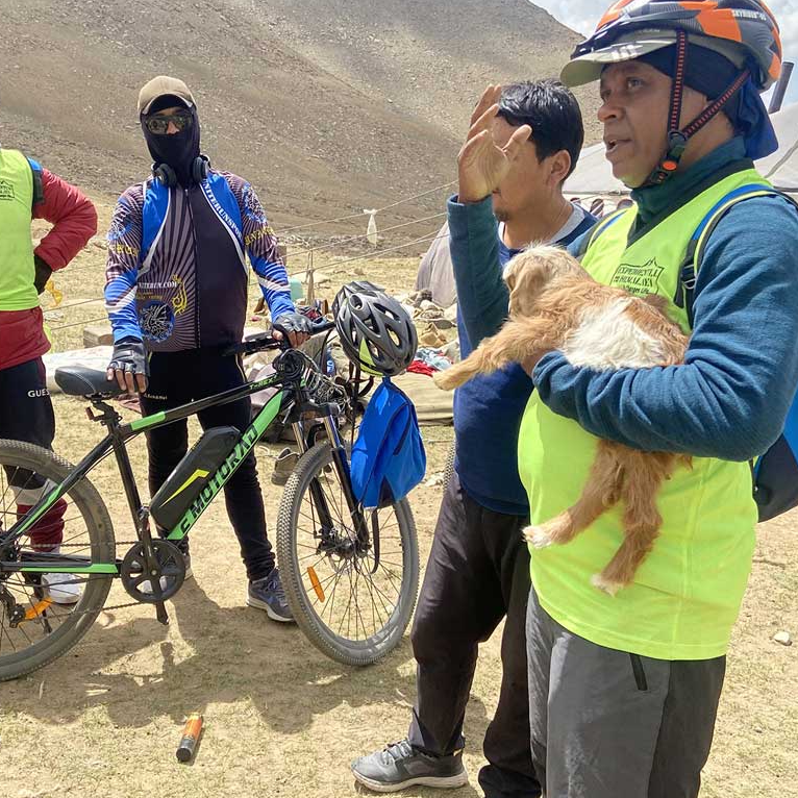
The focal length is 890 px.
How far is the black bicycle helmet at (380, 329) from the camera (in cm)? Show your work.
Endpoints: (371, 283), (371, 372)
Real size ≈ 29.2 cm
Size in pixels = 372 − 283 = 89 px
Distance from the camera = focal length × real size ÷ size in pixels = 890 × 29.2 ÷ 89 = 292.0 cm
